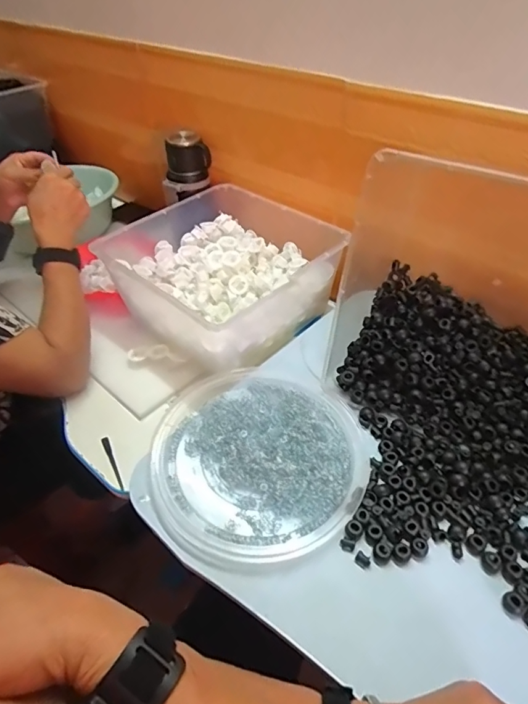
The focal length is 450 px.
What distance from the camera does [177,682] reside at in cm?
25.9

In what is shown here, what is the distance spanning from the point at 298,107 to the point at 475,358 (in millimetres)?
479

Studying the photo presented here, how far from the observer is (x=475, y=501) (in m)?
0.469

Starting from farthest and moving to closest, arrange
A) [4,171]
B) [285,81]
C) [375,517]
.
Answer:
[4,171] > [285,81] > [375,517]

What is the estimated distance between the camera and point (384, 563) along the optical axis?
0.430 meters

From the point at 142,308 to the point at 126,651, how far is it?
552 mm

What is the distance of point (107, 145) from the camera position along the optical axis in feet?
3.852

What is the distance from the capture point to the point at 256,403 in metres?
0.556

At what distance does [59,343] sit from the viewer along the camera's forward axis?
0.633 metres

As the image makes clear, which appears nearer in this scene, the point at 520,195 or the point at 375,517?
the point at 375,517

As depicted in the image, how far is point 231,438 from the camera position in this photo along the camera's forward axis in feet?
1.667

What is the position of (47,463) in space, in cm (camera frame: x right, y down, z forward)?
(-45.8, 23.5, 96.3)

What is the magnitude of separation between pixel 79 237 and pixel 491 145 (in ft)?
2.523

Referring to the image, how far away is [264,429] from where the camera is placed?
1.730 feet

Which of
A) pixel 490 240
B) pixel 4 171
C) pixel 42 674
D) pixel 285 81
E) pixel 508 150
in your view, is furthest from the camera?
pixel 4 171

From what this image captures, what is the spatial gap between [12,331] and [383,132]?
0.585 m

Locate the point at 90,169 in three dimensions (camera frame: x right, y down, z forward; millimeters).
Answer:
(-411, -430, 1071)

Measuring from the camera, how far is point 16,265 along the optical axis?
0.947m

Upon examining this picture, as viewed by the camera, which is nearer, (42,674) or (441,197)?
(42,674)

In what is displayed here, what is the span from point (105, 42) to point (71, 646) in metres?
1.110

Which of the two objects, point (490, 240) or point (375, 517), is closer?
point (375, 517)

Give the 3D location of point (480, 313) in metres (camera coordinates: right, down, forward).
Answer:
(0.277, -0.049, 0.565)

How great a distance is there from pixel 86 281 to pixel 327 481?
59.2cm
